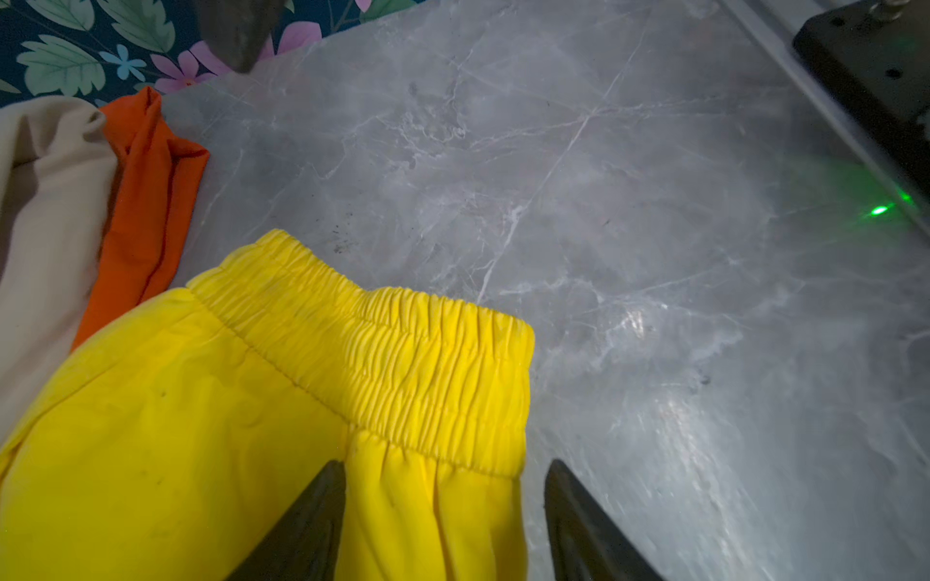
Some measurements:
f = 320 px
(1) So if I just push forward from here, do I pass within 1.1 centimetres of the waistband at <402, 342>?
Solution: no
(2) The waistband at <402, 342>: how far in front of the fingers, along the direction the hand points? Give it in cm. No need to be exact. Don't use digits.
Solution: four centimetres
